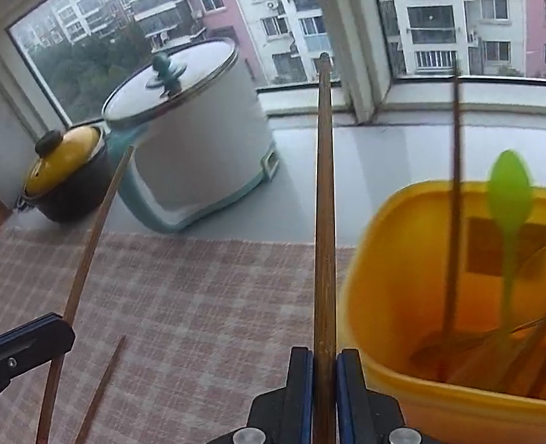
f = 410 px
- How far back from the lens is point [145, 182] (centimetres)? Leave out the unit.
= 41.2
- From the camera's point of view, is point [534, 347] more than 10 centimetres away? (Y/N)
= Y
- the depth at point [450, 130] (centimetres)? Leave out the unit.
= 44.3
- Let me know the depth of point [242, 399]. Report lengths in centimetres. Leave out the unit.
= 30.4
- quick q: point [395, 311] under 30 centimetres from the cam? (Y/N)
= Y
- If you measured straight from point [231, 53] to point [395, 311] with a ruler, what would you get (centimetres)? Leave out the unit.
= 31.2
